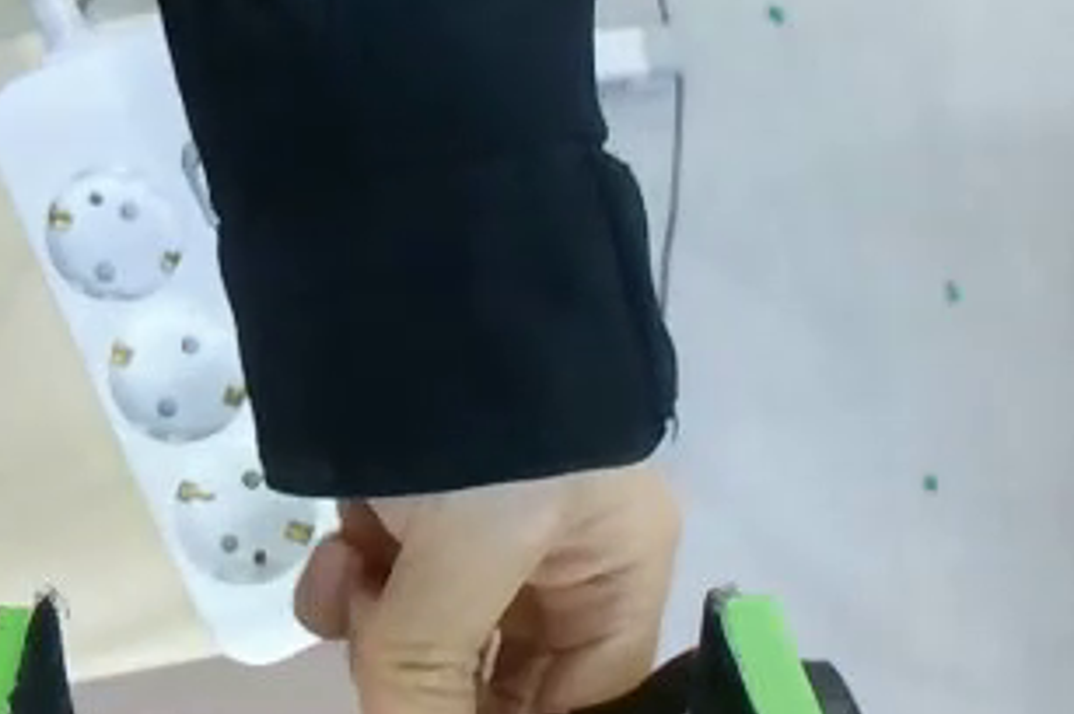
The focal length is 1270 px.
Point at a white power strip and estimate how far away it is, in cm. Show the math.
Pixel: (148, 365)
Edges: (61, 49), (279, 655)
Size in pixels = sqrt((279 - 61)**2 + (655 - 49)**2) = 644 px
Real size ~ 17.4 cm
Depth = focal length * real size / size in pixels = 1270 * 17.4 / 644 = 34.3 cm
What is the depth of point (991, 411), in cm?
147.8
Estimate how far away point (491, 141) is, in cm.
20.0
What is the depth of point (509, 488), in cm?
20.9
